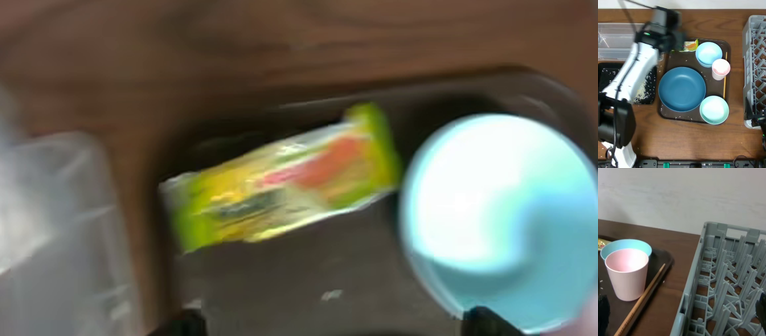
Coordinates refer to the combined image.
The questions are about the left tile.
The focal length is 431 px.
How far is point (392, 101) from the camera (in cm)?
29.3
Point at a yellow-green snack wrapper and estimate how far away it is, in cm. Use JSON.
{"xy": [283, 191], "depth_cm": 25.9}
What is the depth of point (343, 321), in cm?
25.8
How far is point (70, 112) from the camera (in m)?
0.263
